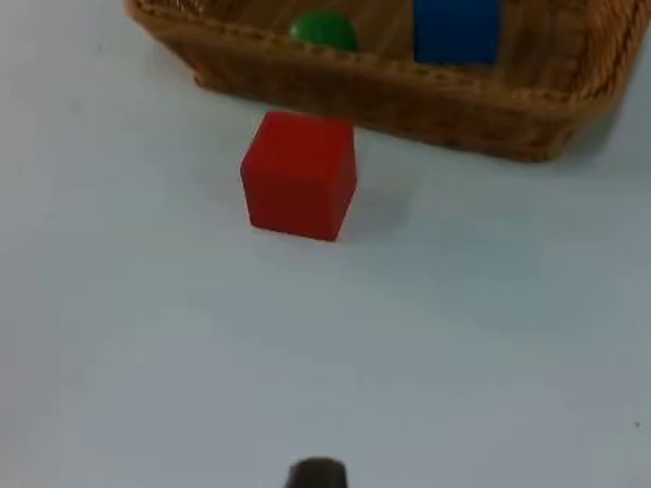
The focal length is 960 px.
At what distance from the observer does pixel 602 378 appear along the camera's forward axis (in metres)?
0.456

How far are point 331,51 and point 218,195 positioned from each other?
0.338 ft

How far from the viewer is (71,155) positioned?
582mm

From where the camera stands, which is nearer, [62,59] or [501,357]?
[501,357]

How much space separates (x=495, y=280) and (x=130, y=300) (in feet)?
0.626

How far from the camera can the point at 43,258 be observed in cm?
52.8

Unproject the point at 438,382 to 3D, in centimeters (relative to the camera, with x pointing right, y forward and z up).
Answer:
(5.4, 45.9, -6.7)

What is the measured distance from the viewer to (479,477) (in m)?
0.425

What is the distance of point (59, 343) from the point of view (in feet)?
1.603

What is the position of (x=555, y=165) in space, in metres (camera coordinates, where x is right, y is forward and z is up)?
(0.132, 0.553, 0.045)

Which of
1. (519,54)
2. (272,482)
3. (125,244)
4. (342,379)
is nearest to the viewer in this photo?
(272,482)

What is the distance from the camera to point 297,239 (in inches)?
20.75

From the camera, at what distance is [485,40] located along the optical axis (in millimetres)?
577

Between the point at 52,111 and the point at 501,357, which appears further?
the point at 52,111

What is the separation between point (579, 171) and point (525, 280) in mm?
88

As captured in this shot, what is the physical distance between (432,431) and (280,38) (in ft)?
0.774

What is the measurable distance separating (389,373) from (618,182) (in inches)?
7.17

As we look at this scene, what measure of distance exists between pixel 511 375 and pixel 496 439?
37mm

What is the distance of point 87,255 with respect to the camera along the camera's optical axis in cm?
52.8

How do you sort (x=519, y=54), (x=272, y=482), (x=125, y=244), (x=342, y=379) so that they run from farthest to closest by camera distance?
(x=519, y=54) > (x=125, y=244) > (x=342, y=379) > (x=272, y=482)

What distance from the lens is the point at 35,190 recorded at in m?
0.565

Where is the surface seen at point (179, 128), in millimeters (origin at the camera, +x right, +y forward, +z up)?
(-89, 593, 71)

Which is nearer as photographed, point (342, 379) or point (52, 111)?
point (342, 379)
